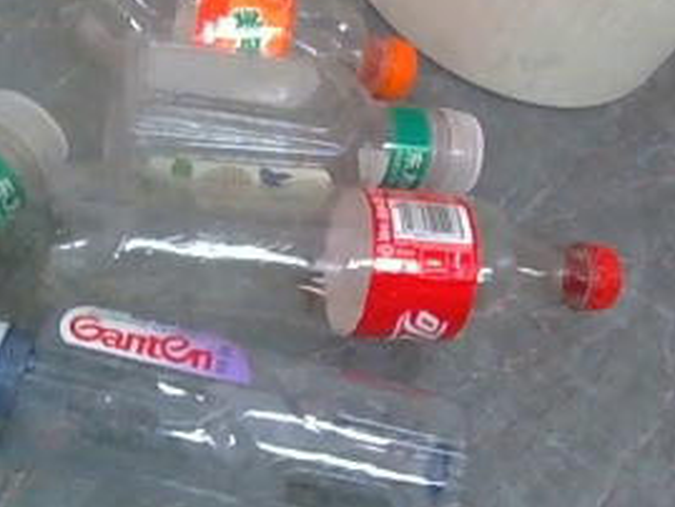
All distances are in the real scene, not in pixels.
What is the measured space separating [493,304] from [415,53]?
5.12 inches

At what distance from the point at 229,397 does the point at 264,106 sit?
0.427 ft

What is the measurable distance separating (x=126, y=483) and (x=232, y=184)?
11.7 cm

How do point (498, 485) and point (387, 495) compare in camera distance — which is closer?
point (387, 495)

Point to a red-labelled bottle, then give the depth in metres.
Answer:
[405,272], 0.381 metres

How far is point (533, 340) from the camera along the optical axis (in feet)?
1.488

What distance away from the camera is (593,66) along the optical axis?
1.661 feet

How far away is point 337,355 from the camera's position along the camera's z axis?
0.420m

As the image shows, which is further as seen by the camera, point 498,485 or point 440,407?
point 498,485

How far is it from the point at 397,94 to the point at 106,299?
0.184 m

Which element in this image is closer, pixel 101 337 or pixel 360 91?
pixel 101 337

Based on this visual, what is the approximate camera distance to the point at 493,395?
1.414 feet

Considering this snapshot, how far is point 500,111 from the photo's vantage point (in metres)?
0.526

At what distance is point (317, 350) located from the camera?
0.417 meters

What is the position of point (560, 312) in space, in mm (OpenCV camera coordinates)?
(107, 28, 466)

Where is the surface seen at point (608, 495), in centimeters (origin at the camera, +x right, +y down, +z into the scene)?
(11.7, 10.4, 42.3)

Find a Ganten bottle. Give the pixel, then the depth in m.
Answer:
(207, 412), 0.336 m

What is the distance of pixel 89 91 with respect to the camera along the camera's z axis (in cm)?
45.2

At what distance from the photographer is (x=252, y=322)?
400 mm
